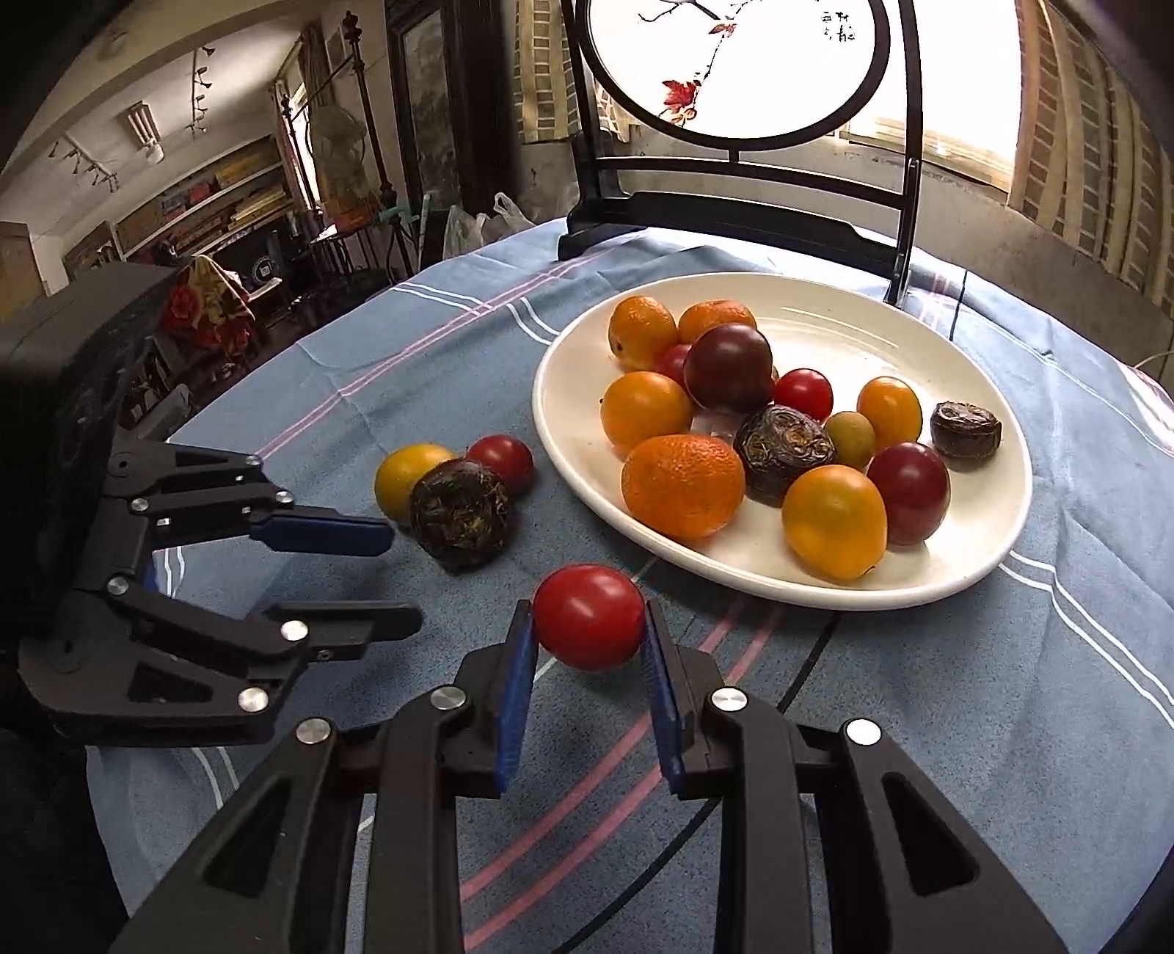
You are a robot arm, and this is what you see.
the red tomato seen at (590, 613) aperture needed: 2.9 cm
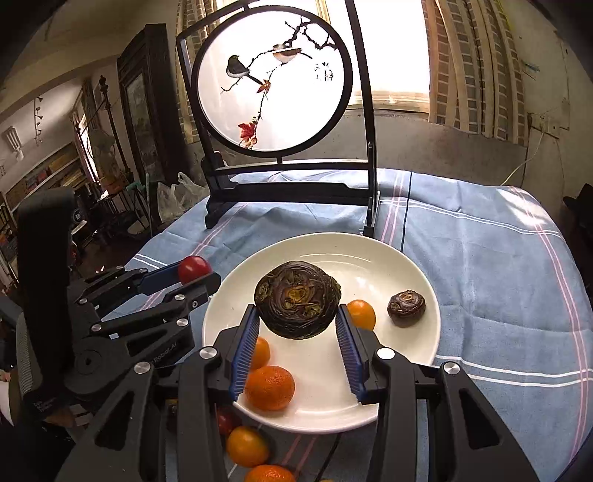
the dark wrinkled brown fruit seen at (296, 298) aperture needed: 4.1 cm
